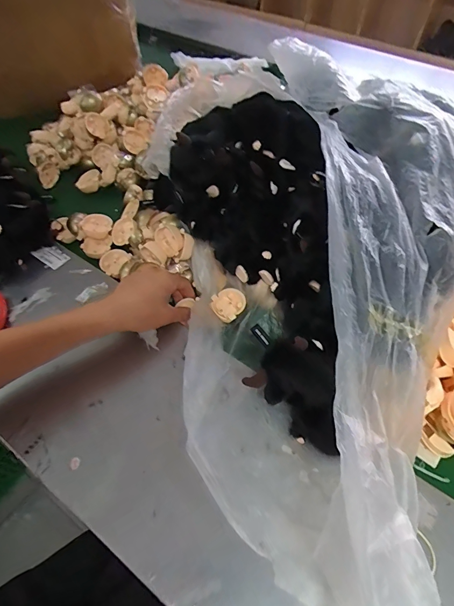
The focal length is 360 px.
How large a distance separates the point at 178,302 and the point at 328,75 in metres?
0.401

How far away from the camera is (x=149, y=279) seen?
44.2cm

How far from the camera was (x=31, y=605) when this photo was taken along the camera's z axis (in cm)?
42.8

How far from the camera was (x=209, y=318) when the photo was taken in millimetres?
496

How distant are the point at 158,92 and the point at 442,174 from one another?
54.5 cm

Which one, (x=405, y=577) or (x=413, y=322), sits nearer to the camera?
(x=405, y=577)

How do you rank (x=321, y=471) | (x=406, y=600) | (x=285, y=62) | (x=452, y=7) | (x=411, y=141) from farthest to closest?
(x=452, y=7) > (x=285, y=62) > (x=411, y=141) > (x=321, y=471) > (x=406, y=600)

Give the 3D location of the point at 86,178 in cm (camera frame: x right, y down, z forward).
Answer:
(-26.1, -23.1, 67.0)

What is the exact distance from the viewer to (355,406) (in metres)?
0.324

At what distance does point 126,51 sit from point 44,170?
0.402 meters

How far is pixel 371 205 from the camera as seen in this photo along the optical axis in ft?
1.298

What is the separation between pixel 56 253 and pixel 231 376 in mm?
340

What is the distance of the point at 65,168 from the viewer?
2.290 feet

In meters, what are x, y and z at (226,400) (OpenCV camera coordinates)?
(-0.001, 0.115, 0.430)

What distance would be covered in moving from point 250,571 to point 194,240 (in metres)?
0.413

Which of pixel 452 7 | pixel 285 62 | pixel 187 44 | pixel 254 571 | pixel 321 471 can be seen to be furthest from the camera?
pixel 452 7

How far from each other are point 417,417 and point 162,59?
110.4 centimetres

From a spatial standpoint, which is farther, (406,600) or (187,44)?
(187,44)

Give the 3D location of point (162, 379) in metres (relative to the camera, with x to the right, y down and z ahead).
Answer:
(-0.079, 0.094, 0.447)

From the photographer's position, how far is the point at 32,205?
1.884 ft

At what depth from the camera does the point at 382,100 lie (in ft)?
1.565

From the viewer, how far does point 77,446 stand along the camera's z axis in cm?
40.4
